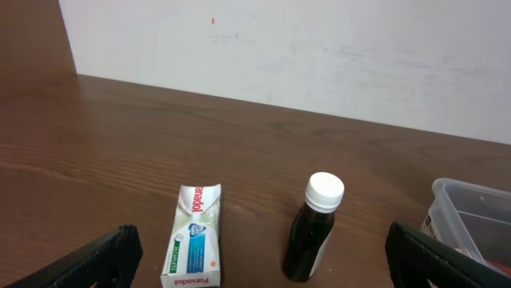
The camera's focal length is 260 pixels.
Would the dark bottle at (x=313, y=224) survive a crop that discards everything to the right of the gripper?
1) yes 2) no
2)
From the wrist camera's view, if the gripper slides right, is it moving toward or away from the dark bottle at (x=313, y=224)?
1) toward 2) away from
1)
